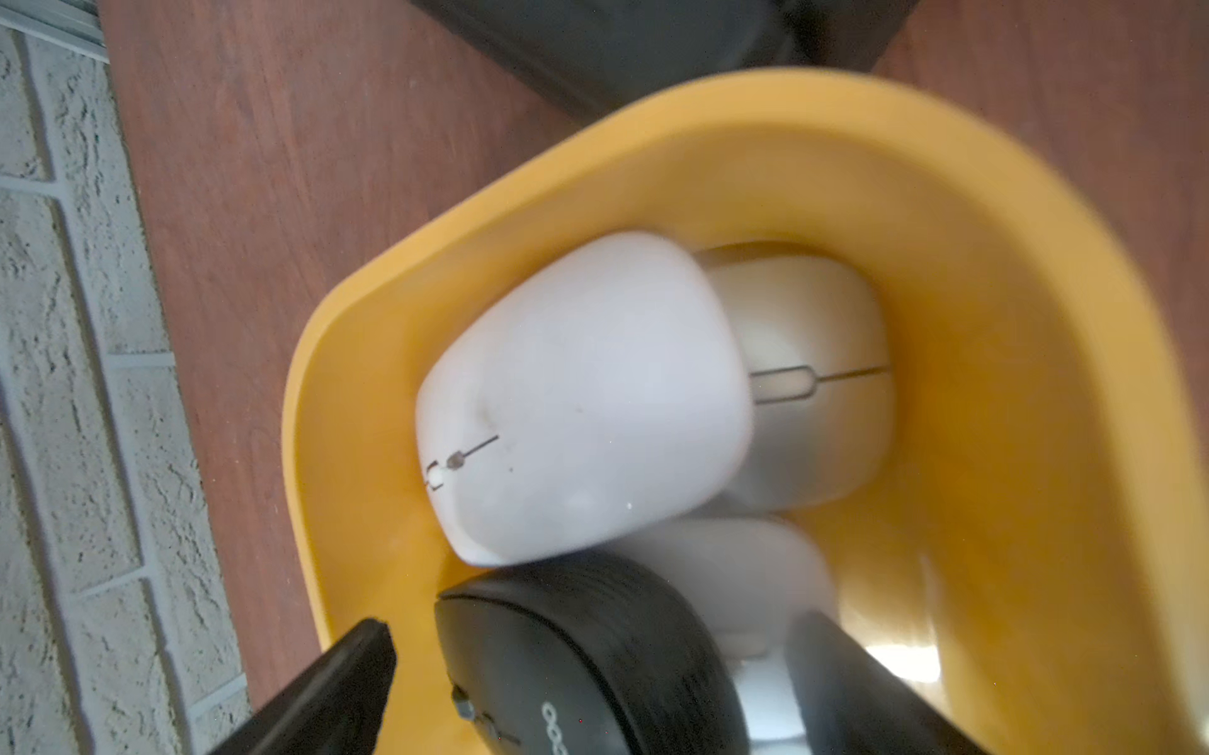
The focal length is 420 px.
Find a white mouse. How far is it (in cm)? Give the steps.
Location: (800, 305)
Edge pixels: (799, 504), (801, 255)
Apparent size = sqrt((801 - 799)^2 + (504 - 255)^2) = 249 px
Real size: about 5.5 cm
Depth = focal length * real size / apparent size = 420 * 5.5 / 249 = 9.3 cm
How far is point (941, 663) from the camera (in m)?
0.105
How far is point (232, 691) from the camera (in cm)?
36.5
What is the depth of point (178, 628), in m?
0.342
